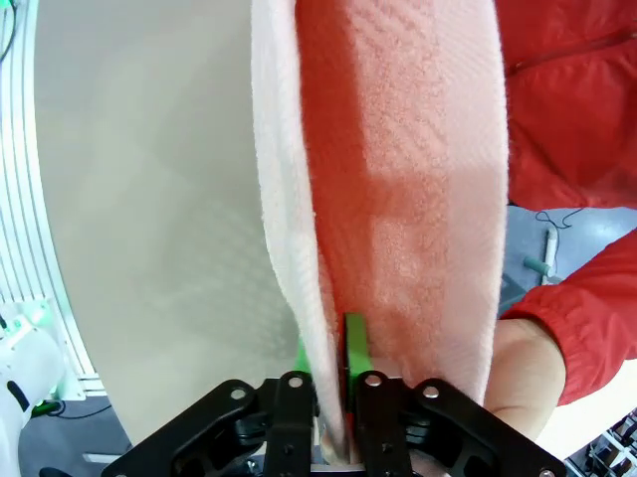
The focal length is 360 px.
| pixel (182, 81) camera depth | 40 cm. |
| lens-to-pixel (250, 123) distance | 43 cm. |
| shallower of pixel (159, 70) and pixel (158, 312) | Pixel (159, 70). |
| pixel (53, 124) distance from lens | 37 cm. |
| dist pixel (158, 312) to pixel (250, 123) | 29 cm. |
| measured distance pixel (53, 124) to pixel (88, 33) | 13 cm. |
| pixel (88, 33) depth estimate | 35 cm. |
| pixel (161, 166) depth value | 42 cm. |
